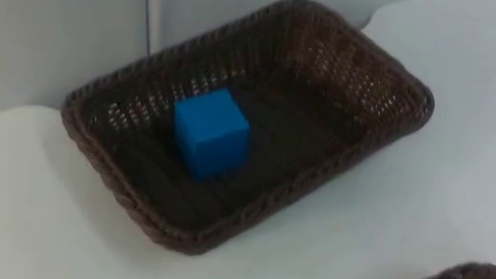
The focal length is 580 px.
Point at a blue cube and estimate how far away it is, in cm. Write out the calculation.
Position in the image: (210, 133)
Opposite edges: (200, 95), (225, 170)
Size in the image = √((225 − 200)² + (170 − 95)²) = 79 px
Real size ≈ 6.9 cm
Distance from the camera = focal length × real size / size in the image = 580 × 6.9 / 79 = 50.7 cm
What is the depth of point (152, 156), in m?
0.537
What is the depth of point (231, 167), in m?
0.525
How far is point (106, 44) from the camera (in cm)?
56.8
